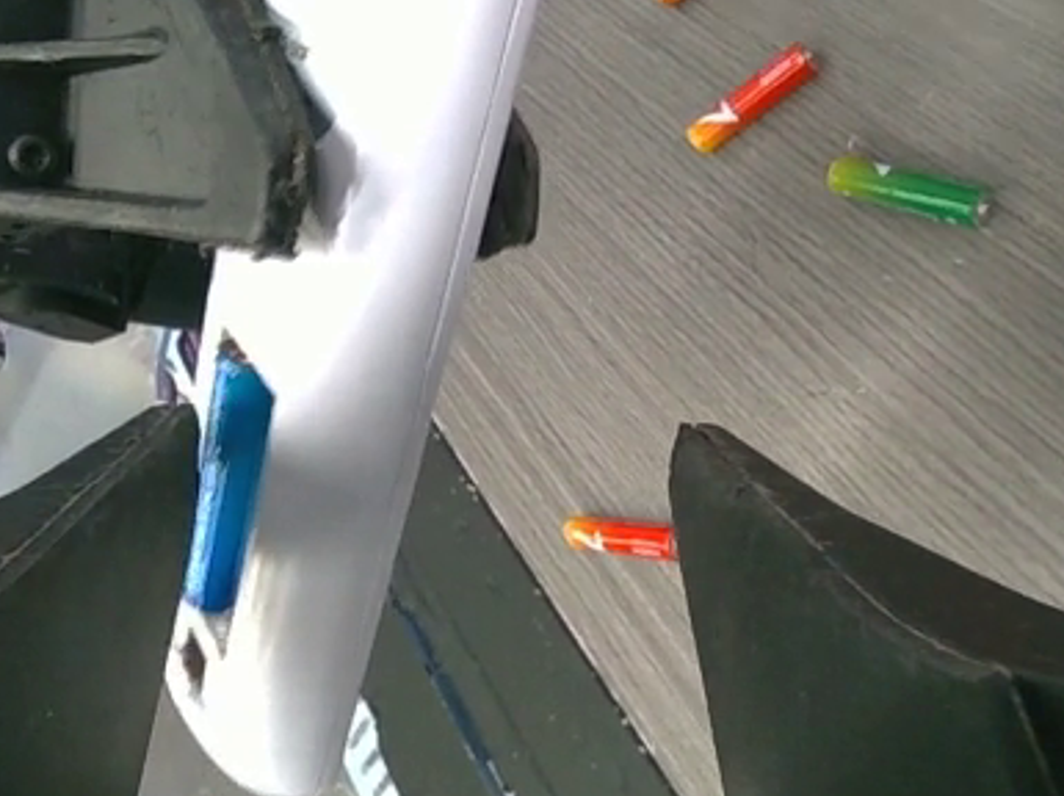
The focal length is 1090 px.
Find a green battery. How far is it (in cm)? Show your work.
Position in the image: (880, 183)
Edge pixels: (831, 171), (987, 210)
Apparent size = √((987 - 831)² + (210 - 171)²) = 161 px
Actual size ≈ 4.2 cm
Depth = focal length × actual size / apparent size = 1090 × 4.2 / 161 = 28.4 cm
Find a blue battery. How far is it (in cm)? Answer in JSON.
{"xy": [241, 404], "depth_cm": 14.1}
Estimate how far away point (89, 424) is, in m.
0.67
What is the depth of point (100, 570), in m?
0.11
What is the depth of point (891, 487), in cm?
27.7
